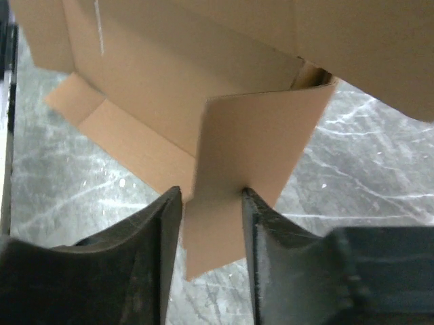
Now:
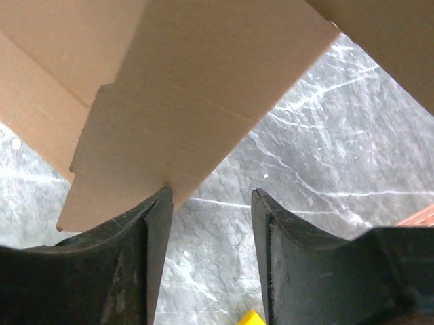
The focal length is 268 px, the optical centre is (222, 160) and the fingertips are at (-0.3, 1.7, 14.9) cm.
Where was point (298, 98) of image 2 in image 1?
[349, 109]
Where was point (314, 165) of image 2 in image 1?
[376, 170]
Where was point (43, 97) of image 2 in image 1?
[147, 145]
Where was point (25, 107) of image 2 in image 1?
[136, 154]
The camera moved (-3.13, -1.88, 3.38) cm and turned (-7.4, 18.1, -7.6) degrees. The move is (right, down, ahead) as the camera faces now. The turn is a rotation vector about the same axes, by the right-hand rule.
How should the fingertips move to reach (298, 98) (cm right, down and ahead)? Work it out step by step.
In image 1: (349, 109)
Lens distortion: small
With the camera's turn undone = (349, 109) rotated by (7.4, -18.1, 7.6) degrees = (266, 90)
Shift in x = 266 - 298 = -32 px
Pixels from centre = 266 - 222 = 44 px
Depth = (focal length × move right - pixels from centre × move ahead) / shift = (268 × (-3.13) - 44 × 3.38) / (-32) = (-838.84 - 148.72) / (-32) = -987.56 / (-32) = 30.9 cm
Right of the camera = (x - centre x) × depth / focal length = (298 - 222) × 30.9 / 268 = 8.8 cm
Down from the camera = (y - centre y) × depth / focal length = (98 - 160) × 30.9 / 268 = -7.1 cm
Offset = (right, down, depth) - fingertips = (8.8, -7.1, 30.9) - (-0.3, 1.7, 14.9) = (9.1, -8.8, 16.0) cm
Would the fingertips close on that exact spot? no
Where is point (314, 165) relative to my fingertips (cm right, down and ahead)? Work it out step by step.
In image 1: (376, 170)
Lens distortion: small
With the camera's turn undone = (376, 170) rotated by (7.4, -18.1, 7.6) degrees = (278, 149)
Shift in x = 278 - 314 = -36 px
Pixels from centre = 278 - 222 = 56 px
Depth = (focal length × move right - pixels from centre × move ahead) / shift = (268 × (-3.13) - 56 × 3.38) / (-36) = (-838.84 - 189.28) / (-36) = -1028.12 / (-36) = 28.6 cm
Right of the camera ≈ 10.0 cm
Down from the camera ≈ 0.5 cm
Offset = (right, down, depth) - fingertips = (10.0, 0.5, 28.6) - (-0.3, 1.7, 14.9) = (10.3, -1.2, 13.7) cm
Would the fingertips close on that exact spot? no
